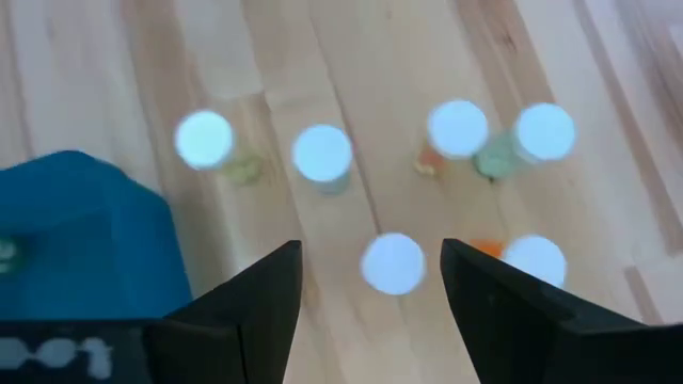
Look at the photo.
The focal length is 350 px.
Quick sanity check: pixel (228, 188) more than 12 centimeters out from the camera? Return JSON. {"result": true}
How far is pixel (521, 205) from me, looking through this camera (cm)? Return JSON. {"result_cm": 21.1}
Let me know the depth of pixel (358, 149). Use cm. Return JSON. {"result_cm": 21.9}
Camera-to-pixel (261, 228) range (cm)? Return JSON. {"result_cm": 21.5}
